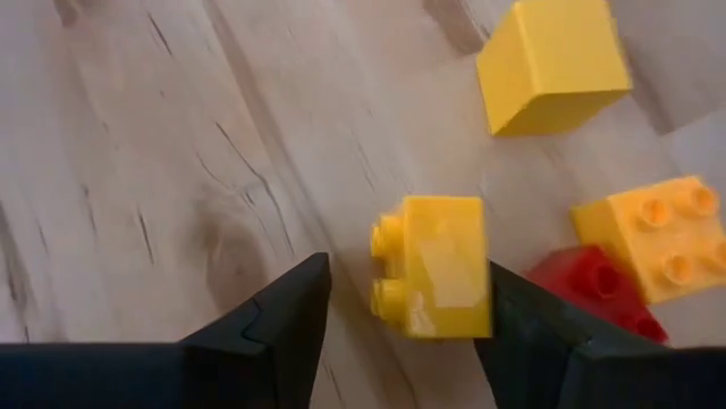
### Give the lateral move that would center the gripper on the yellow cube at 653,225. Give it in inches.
That's 2.7 inches to the right.

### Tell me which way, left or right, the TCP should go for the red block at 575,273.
Right.

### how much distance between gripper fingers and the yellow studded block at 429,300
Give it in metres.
About 0.032 metres from the yellow studded block at 429,300.

